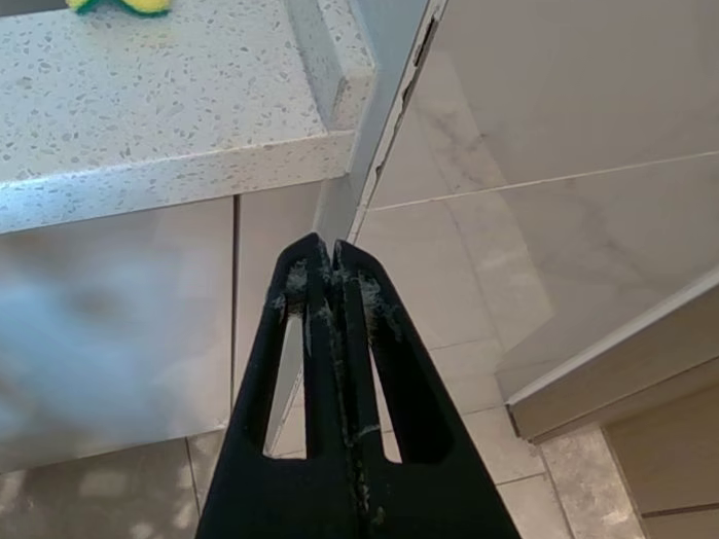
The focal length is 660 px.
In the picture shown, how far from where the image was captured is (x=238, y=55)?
319 mm

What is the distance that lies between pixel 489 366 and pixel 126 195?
59.6 cm

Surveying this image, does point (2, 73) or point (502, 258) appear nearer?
point (2, 73)

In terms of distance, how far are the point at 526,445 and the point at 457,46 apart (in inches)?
36.87

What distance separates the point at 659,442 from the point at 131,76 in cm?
93.2

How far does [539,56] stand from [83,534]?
913 mm

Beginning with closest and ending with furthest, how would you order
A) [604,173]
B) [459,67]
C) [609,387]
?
[459,67]
[604,173]
[609,387]

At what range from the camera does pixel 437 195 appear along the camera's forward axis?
36.1cm

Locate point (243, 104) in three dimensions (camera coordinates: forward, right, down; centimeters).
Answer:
(30.8, -5.4, -7.6)

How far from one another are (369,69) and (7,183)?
16.2cm

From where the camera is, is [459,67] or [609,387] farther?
[609,387]

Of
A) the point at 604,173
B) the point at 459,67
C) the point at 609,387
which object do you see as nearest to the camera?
the point at 459,67

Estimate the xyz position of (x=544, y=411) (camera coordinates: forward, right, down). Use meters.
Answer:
(1.000, 0.265, 0.209)

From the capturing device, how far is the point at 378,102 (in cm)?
28.5

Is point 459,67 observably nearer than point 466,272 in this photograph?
Yes

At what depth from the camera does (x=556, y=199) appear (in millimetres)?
409

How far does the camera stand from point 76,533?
901 millimetres

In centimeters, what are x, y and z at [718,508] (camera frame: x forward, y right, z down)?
(94.0, 47.3, 32.0)

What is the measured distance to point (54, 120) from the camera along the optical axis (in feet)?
0.95

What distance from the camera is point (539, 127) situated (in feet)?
1.06

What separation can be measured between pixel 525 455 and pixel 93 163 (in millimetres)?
946

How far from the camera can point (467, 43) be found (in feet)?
0.83

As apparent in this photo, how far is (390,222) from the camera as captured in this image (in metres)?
0.38
